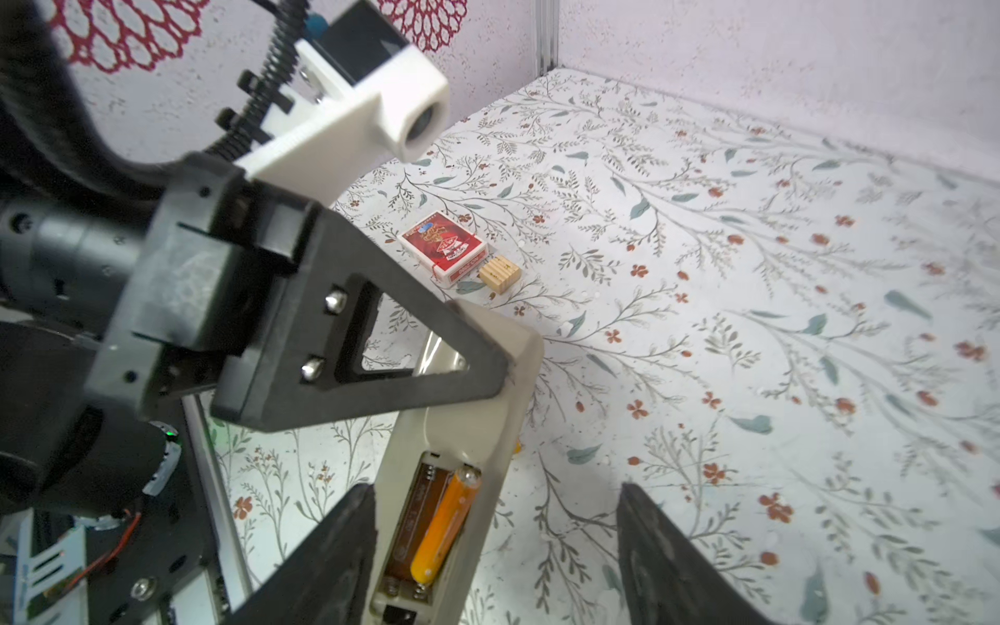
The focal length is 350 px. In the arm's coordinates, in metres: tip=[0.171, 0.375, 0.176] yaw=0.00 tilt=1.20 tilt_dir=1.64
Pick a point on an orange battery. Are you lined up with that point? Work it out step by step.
Orange battery: at (463, 487)
Where the gripper would land if it went straight down: (536, 576)
Offset right in the image ≈ -0.016 m
Offset up in the image ≈ 0.013 m
Image right, in the arm's axes = (cos(yaw), sin(yaw)) = (cos(0.00), sin(0.00)) = (1.000, 0.000)
Image up, in the arm's axes = (-sin(yaw), cos(yaw)) = (0.000, 1.000)
Move = offset right × image right + offset up × image up = -0.016 × (1.000, 0.000) + 0.013 × (0.000, 1.000) = (-0.016, 0.013) m
New position = tip + move = (0.171, 0.375) + (-0.016, 0.013) = (0.155, 0.388) m
Length of the move = √((-0.016)² + 0.013²) = 0.021 m
Lined up (within 0.02 m)? 0.021 ≥ 0.02, so no
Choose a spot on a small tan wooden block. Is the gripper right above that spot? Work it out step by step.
Small tan wooden block: at (498, 272)
Where the gripper would land if it went straight down: (536, 576)
Offset right in the image ≈ -0.017 m
Offset up in the image ≈ 0.227 m
Image right, in the arm's axes = (cos(yaw), sin(yaw)) = (cos(0.00), sin(0.00)) = (1.000, 0.000)
Image up, in the arm's axes = (-sin(yaw), cos(yaw)) = (0.000, 1.000)
Move = offset right × image right + offset up × image up = -0.017 × (1.000, 0.000) + 0.227 × (0.000, 1.000) = (-0.017, 0.227) m
New position = tip + move = (0.171, 0.375) + (-0.017, 0.227) = (0.154, 0.602) m
Length of the move = √((-0.017)² + 0.227²) = 0.228 m
Lined up (within 0.02 m)? 0.228 ≥ 0.02, so no
